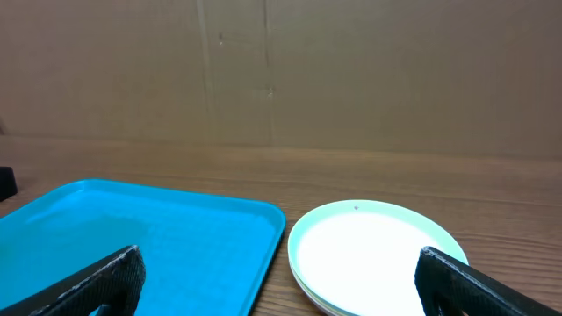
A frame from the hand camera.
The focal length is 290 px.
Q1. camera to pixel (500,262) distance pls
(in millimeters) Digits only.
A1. 314

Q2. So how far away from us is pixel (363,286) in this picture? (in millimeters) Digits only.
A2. 293

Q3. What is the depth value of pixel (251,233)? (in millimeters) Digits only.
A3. 378

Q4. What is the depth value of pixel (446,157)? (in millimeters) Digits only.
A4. 554

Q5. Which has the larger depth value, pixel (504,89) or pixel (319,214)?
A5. pixel (504,89)

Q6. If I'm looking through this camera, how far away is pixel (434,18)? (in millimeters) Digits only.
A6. 488

